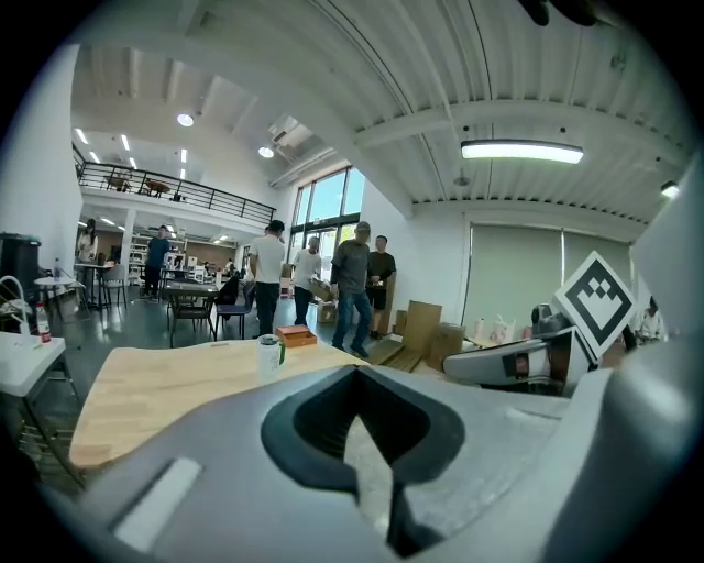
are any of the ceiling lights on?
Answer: Yes, several are lit.
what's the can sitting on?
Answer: The can is on the light wooden table.
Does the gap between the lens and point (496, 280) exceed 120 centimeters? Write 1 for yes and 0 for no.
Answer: 1
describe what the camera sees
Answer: A fisheye view of a bright, high-ceilinged workspace with a wooden table in front, several people standing behind it, cardboard near the wall, and a mezzanine with a railing at the back left.
